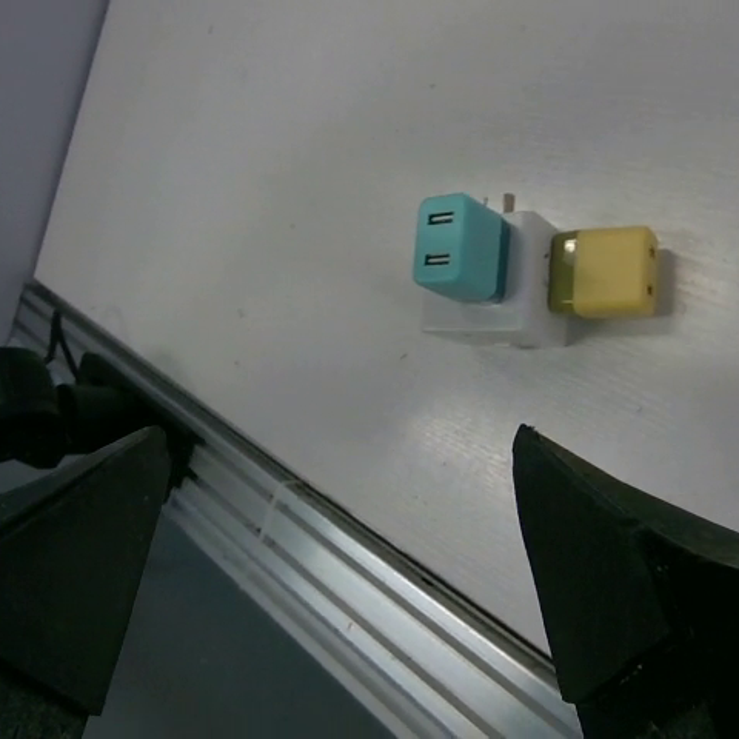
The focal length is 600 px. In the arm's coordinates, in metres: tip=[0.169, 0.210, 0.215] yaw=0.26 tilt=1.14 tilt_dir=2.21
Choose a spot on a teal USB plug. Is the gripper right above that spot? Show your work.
Teal USB plug: at (461, 237)
Where the gripper would land: (608, 444)
Offset right in the picture ≈ -0.024 m
Offset up in the picture ≈ 0.086 m
Picture right, in the arm's axes = (cos(yaw), sin(yaw)) = (cos(0.26), sin(0.26)) = (0.966, 0.257)
Picture up, in the arm's axes = (-sin(yaw), cos(yaw)) = (-0.257, 0.966)
Move = offset right × picture right + offset up × picture up = -0.024 × (0.966, 0.257) + 0.086 × (-0.257, 0.966) = (-0.045, 0.077) m
Target = tip + move = (0.169, 0.210) + (-0.045, 0.077) = (0.124, 0.287) m
Distance to move = √((-0.045)² + 0.077²) = 0.089 m
Lined up (within 0.02 m)? 0.089 ≥ 0.02, so no
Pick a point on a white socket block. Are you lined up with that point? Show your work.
White socket block: at (519, 322)
Where the gripper would land: (608, 444)
Offset right in the picture ≈ -0.020 m
Offset up in the picture ≈ 0.056 m
Picture right, in the arm's axes = (cos(yaw), sin(yaw)) = (cos(0.26), sin(0.26)) = (0.966, 0.257)
Picture up, in the arm's axes = (-sin(yaw), cos(yaw)) = (-0.257, 0.966)
Move = offset right × picture right + offset up × picture up = -0.020 × (0.966, 0.257) + 0.056 × (-0.257, 0.966) = (-0.034, 0.049) m
Target = tip + move = (0.169, 0.210) + (-0.034, 0.049) = (0.135, 0.259) m
Distance to move = √((-0.034)² + 0.049²) = 0.060 m
Lined up (within 0.02 m)? 0.060 ≥ 0.02, so no
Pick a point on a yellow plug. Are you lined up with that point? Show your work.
Yellow plug: at (604, 268)
Where the gripper would land: (608, 444)
Offset right in the picture ≈ 0.013 m
Offset up in the picture ≈ 0.081 m
Picture right, in the arm's axes = (cos(yaw), sin(yaw)) = (cos(0.26), sin(0.26)) = (0.966, 0.257)
Picture up, in the arm's axes = (-sin(yaw), cos(yaw)) = (-0.257, 0.966)
Move = offset right × picture right + offset up × picture up = 0.013 × (0.966, 0.257) + 0.081 × (-0.257, 0.966) = (-0.008, 0.082) m
Target = tip + move = (0.169, 0.210) + (-0.008, 0.082) = (0.161, 0.292) m
Distance to move = √((-0.008)² + 0.082²) = 0.082 m
Lined up (within 0.02 m)? 0.082 ≥ 0.02, so no
